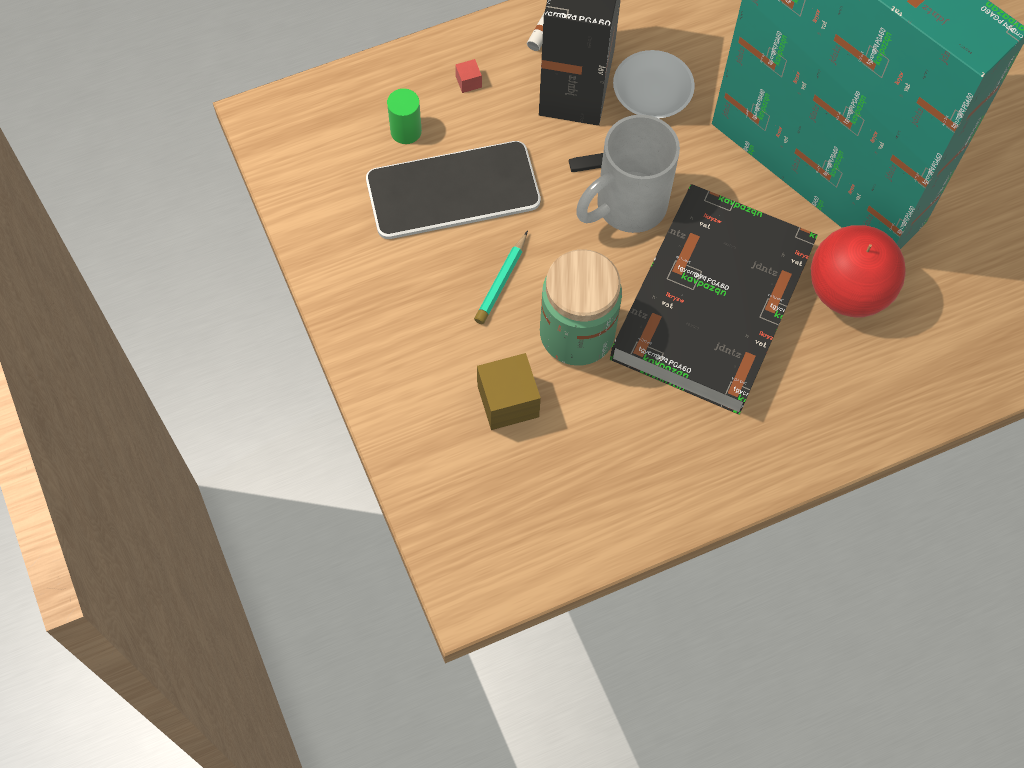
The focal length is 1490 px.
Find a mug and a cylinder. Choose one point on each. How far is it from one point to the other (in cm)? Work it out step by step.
Mug: at (625, 191), depth ≈ 133.7 cm
Cylinder: at (404, 116), depth ≈ 139.2 cm
Offset in the image plane ≈ 21.7 cm
Depth offset = 139.2 - 133.7 = 5.5 cm
Straight-line distance = sqrt(offset in the image plane^2 + depth offset^2) = sqrt(21.7^2 + 5.5^2) = 22.4 cm
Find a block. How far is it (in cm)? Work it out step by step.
Position in the image: (508, 391)
Edges: (500, 360), (517, 422)
Apparent size = sqrt((517 - 500)^2 + (422 - 360)^2) = 64 px
Physical size ≈ 5.7 cm
Depth = focal length * physical size / apparent size = 1490 * 5.7 / 64 = 132.7 cm
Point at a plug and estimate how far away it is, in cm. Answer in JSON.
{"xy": [586, 162], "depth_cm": 142.4}
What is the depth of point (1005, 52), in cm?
112.5
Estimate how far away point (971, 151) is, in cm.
144.1
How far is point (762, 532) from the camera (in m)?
2.275
